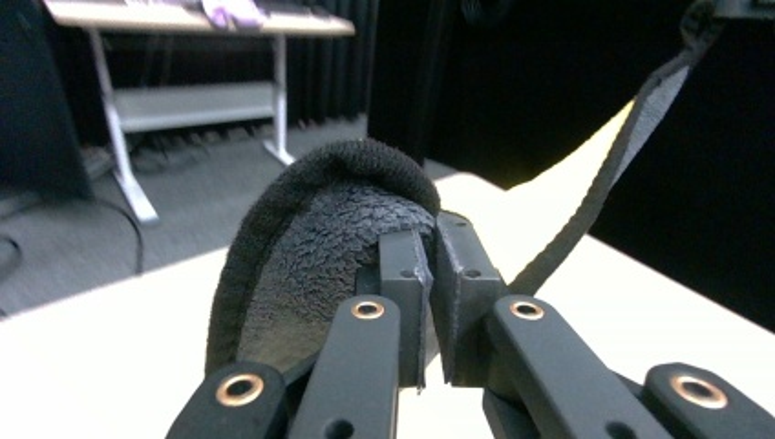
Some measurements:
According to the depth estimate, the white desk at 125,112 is 155.2 cm from the camera.
